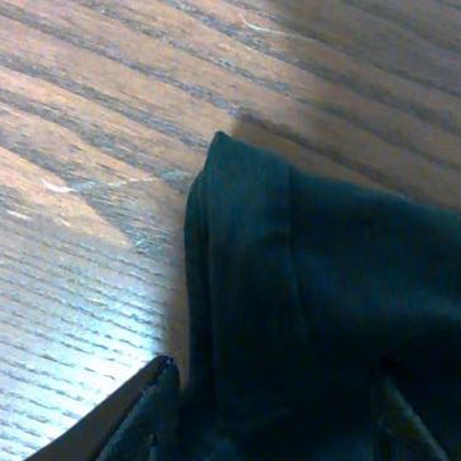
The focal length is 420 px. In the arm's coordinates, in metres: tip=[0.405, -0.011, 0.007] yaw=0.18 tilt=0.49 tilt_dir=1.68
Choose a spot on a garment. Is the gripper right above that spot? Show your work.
Garment: at (407, 333)
Spot straight below the gripper: (261, 360)
Error right in the image ~ 0.039 m
Error up in the image ~ 0.007 m
Image right, in the arm's axes = (cos(yaw), sin(yaw)) = (cos(0.18), sin(0.18)) = (0.984, 0.179)
Image up, in the arm's axes = (-sin(yaw), cos(yaw)) = (-0.179, 0.984)
Move = error right * image right + error up * image up = 0.039 * (0.984, 0.179) + 0.007 * (-0.179, 0.984) = (0.037, 0.014) m
Goal = tip + move = (0.405, -0.011) + (0.037, 0.014) = (0.442, 0.003) m
Length of the move = sqrt(0.037**2 + 0.014**2) = 0.040 m
Lined up (within 0.02 m)? 0.040 >= 0.02, so no
